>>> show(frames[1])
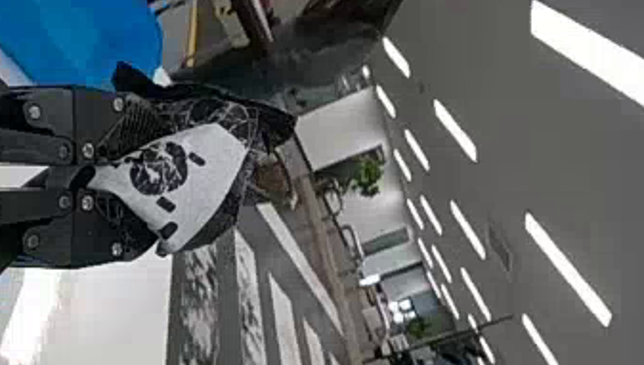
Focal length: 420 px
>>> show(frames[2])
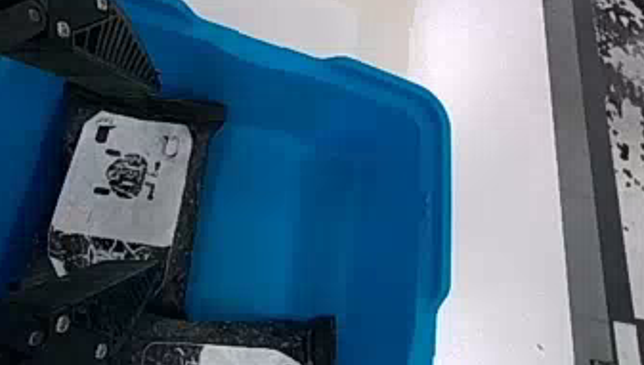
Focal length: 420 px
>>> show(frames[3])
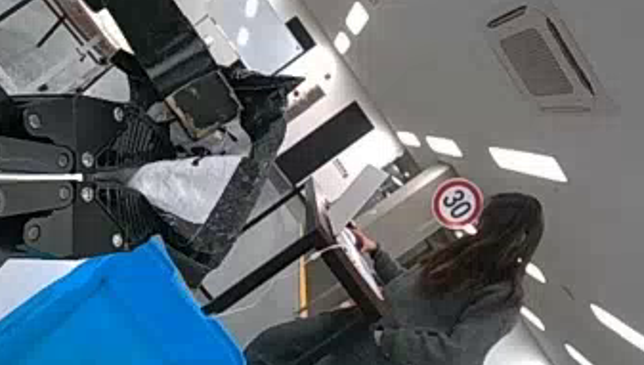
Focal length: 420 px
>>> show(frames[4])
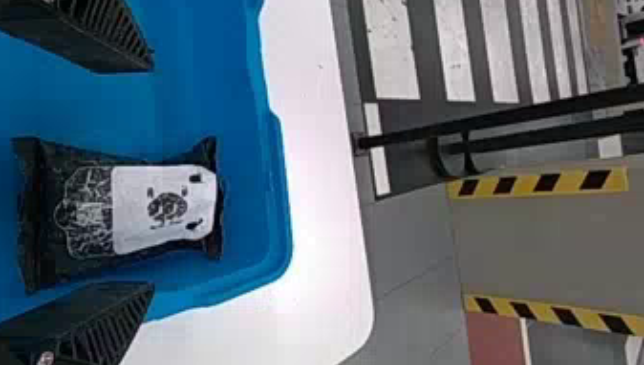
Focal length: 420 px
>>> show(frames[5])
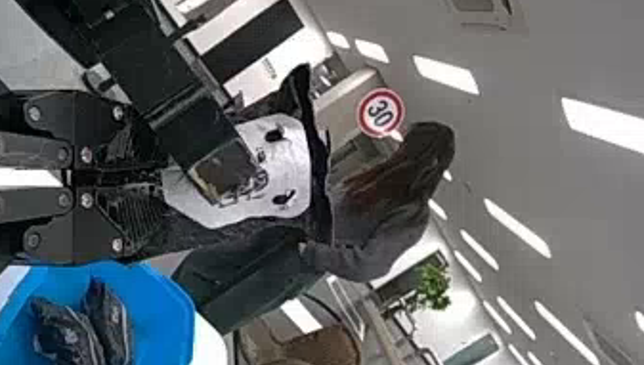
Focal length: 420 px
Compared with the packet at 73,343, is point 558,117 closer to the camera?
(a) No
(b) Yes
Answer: a
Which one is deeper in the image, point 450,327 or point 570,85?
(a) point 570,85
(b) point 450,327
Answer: b
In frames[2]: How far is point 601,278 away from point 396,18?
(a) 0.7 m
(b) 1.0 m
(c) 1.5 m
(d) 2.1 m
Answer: c
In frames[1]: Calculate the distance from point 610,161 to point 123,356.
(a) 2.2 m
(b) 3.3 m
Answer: b
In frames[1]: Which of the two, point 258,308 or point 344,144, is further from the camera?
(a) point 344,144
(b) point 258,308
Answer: a
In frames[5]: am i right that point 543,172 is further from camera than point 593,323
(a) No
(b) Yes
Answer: a
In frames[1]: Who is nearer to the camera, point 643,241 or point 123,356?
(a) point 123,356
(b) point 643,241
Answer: a
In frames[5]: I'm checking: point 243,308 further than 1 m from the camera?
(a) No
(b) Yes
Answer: b
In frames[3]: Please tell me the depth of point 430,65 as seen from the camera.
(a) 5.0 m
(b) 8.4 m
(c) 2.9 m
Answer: a
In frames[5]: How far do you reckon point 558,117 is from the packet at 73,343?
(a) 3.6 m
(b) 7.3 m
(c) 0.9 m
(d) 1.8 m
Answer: a
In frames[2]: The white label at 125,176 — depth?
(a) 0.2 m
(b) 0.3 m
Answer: a
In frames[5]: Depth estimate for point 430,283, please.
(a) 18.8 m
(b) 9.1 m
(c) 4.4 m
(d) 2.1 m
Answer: b
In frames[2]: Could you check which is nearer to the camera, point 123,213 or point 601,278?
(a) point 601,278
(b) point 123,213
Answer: b
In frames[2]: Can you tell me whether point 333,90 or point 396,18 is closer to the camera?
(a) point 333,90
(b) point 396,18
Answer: a
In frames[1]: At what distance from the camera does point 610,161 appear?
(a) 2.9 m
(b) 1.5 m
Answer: a
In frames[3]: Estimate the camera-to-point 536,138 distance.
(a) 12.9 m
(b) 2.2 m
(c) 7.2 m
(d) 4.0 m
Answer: d
